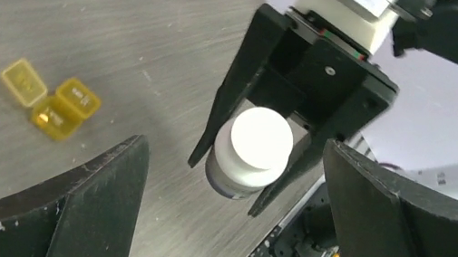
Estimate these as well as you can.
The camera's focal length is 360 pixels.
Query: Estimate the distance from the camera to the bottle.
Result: 20.8 centimeters
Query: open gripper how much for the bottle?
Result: 4.7 centimeters
